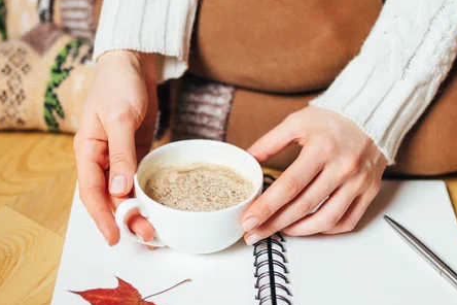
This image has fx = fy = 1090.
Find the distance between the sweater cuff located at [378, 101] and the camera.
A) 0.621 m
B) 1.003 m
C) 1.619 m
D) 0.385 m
B)

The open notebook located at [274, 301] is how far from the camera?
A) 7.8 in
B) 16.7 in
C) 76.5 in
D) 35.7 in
D)

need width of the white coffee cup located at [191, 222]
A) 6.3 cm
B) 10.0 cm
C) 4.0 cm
B)

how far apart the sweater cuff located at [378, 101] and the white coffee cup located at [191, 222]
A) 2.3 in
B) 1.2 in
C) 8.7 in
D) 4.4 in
C)

